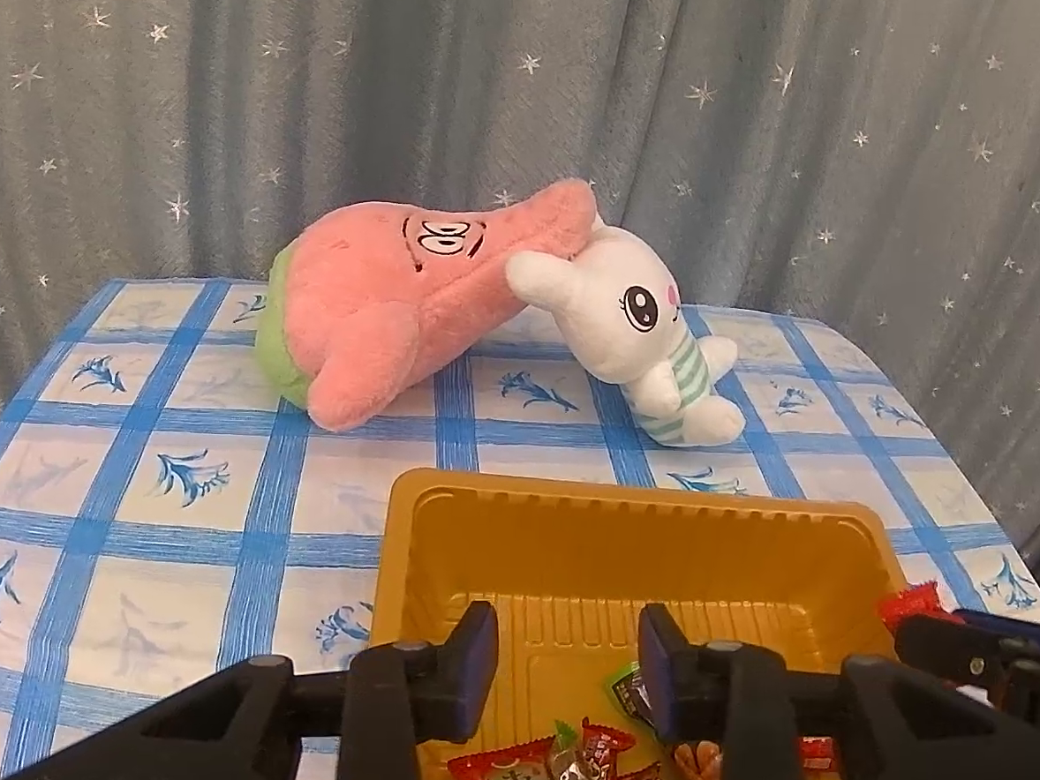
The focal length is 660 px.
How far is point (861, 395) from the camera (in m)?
0.593
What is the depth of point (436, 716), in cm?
9.2
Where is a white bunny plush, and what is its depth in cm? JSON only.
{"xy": [615, 306], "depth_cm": 38.6}
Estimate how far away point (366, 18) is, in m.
0.483
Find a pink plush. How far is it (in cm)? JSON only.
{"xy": [390, 290], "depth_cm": 38.0}
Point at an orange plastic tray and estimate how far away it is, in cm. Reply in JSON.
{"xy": [567, 561], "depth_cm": 34.1}
